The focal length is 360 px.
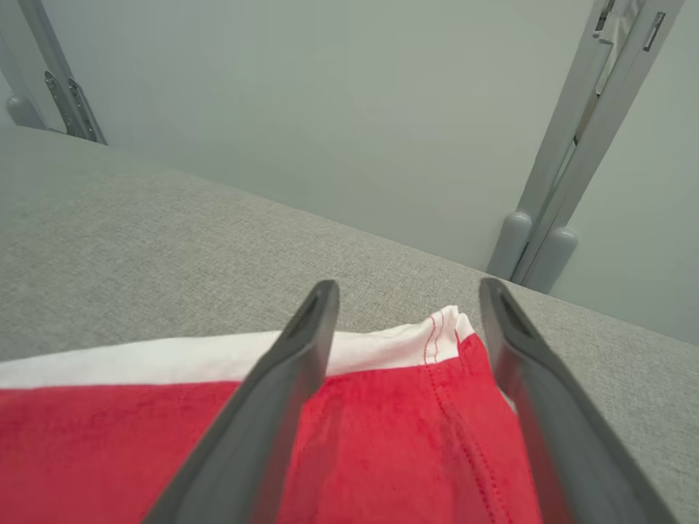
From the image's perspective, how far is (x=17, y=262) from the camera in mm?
225

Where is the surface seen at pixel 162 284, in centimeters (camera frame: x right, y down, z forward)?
(-10.5, 1.3, 21.7)

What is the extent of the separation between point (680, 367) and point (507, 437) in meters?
0.140

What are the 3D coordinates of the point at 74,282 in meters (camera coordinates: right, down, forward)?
(-0.153, 0.012, 0.215)

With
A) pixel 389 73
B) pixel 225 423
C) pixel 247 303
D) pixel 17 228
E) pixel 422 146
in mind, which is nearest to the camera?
pixel 225 423

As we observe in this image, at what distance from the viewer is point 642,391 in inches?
7.02

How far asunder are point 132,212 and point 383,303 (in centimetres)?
19.0

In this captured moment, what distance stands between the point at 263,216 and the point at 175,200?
6.9cm

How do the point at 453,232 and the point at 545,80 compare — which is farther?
the point at 453,232

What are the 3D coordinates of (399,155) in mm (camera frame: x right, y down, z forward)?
(72, -153, 509)

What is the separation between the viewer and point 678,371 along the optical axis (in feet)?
0.628

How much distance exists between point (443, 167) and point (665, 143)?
0.833 feet

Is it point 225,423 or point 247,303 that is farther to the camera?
point 247,303

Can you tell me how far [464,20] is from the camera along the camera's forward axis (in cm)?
36.4

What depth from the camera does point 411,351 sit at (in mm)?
193

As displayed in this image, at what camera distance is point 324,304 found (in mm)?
98

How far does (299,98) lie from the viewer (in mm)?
521

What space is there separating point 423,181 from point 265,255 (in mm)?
339

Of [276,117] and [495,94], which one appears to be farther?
[276,117]

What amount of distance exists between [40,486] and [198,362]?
6.8 centimetres

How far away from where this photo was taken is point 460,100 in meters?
0.418

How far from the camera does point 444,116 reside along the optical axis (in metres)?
0.441

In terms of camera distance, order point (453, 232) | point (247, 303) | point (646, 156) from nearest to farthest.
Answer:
1. point (247, 303)
2. point (646, 156)
3. point (453, 232)
